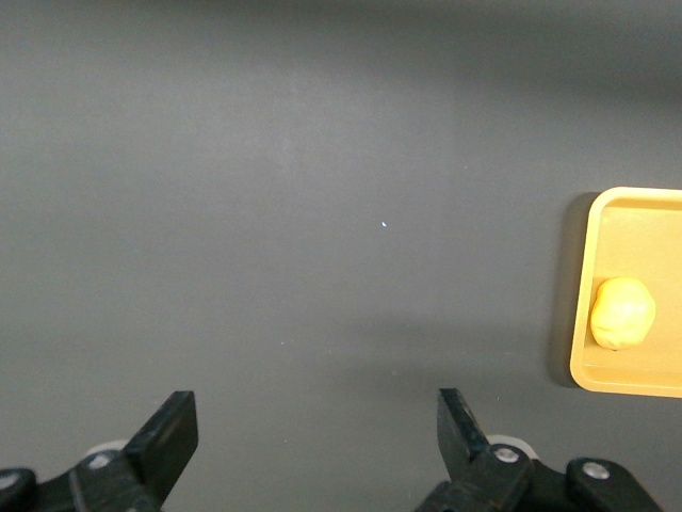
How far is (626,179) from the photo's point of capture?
52.8cm

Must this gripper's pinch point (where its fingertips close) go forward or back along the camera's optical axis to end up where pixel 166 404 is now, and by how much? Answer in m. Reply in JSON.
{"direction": "back", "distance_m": 0.027}

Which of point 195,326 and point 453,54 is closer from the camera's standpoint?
point 453,54

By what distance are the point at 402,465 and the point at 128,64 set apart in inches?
26.18

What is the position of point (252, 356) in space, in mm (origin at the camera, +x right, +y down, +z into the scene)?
(-130, 135, 580)

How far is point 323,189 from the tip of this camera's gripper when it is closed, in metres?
0.414

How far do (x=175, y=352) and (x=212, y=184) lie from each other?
0.244 meters

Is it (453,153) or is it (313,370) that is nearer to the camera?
(453,153)

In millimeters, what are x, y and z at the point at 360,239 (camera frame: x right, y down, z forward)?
(22, -28, 553)

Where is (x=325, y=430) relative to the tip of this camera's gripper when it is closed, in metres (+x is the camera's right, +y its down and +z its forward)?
(-0.016, 0.180, 0.423)

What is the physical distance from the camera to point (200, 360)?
1.916ft

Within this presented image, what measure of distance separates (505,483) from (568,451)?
0.596m

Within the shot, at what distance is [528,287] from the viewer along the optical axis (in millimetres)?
550

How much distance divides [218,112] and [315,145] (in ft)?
0.445

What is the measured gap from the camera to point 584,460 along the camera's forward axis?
0.328 ft

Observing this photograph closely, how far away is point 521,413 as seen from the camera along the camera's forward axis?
0.571 m

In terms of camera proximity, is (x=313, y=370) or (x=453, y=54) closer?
(x=453, y=54)

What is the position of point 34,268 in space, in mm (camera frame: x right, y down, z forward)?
(-438, 11, 579)

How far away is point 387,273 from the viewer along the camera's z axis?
557 mm

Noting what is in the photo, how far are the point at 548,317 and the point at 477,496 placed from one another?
0.532m

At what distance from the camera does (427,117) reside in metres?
0.531

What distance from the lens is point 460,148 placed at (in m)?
0.533

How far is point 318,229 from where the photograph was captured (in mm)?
554

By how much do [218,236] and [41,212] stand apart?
0.254 m

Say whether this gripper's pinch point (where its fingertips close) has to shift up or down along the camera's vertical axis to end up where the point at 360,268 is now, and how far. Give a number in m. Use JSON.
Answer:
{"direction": "up", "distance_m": 0.052}
